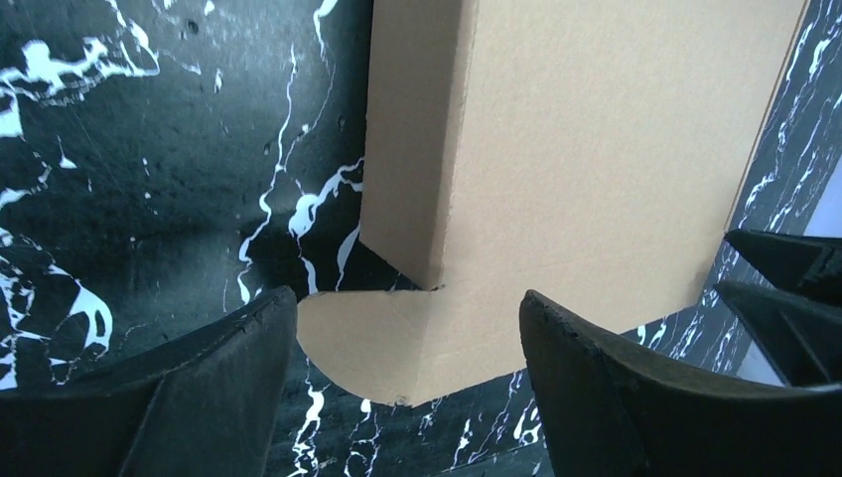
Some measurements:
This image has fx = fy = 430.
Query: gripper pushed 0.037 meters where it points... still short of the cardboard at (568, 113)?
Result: Yes
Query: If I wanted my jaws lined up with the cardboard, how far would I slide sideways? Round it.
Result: 0.06 meters to the right
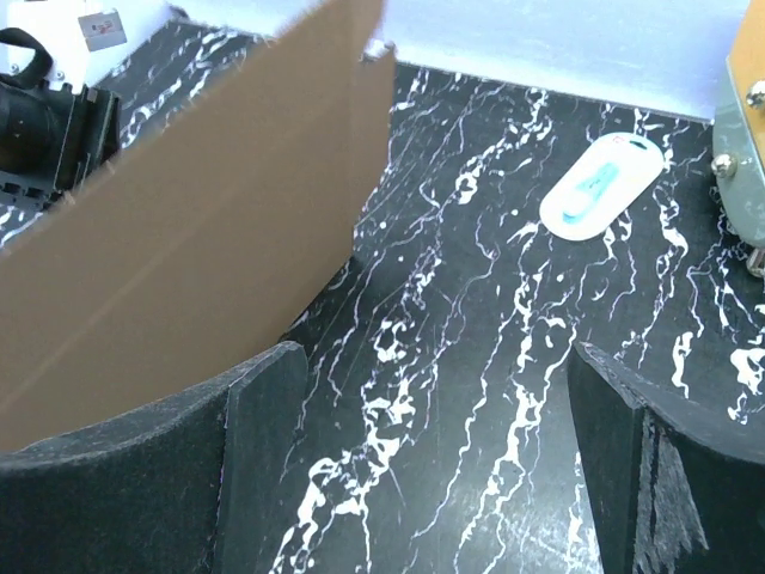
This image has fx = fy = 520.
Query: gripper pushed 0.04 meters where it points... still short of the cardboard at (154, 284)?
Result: Yes
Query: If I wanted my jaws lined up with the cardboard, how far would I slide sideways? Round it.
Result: 0.16 meters to the left
